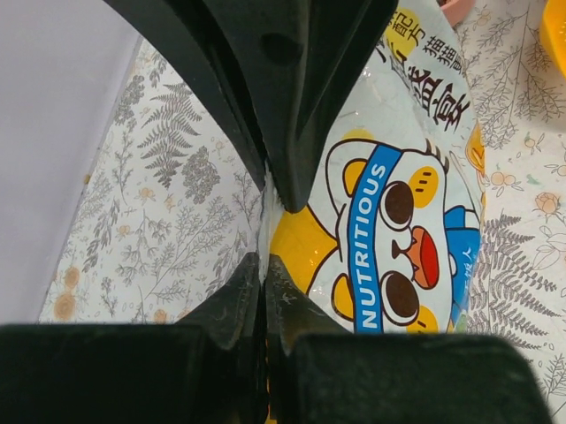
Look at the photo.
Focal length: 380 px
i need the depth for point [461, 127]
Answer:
The distance from the camera to point [461, 127] comes out to 22.8 cm.
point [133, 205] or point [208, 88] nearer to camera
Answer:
Checking point [133, 205] against point [208, 88], the one with less depth is point [208, 88].
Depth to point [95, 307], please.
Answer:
The camera is separated from point [95, 307] by 48.7 cm.
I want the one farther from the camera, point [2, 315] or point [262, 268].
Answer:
From the camera's viewpoint, the farther of point [2, 315] and point [262, 268] is point [2, 315].
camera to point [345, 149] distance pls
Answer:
Point [345, 149] has a depth from the camera of 17.7 cm.
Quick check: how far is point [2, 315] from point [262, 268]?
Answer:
From point [2, 315] to point [262, 268] it is 53.7 cm.
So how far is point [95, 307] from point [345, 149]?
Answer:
The Euclidean distance from point [95, 307] to point [345, 149] measures 44.3 cm.
